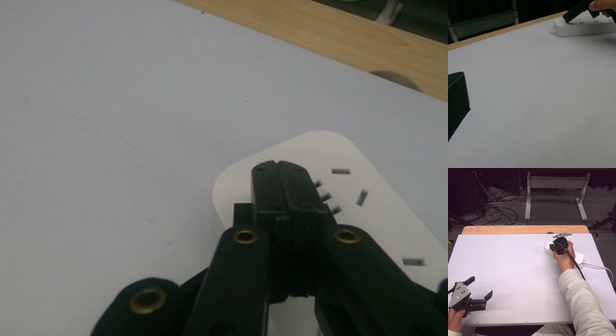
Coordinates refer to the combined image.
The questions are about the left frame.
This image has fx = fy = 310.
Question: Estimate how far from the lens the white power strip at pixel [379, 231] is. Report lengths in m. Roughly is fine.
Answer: 0.11 m.

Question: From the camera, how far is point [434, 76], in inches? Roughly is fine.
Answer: 9 in.

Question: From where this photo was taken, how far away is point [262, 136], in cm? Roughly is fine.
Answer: 17 cm.

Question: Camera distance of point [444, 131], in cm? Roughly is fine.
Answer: 17 cm.

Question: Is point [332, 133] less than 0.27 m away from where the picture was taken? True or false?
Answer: True.

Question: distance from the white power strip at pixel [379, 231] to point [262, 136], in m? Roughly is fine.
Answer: 0.09 m.

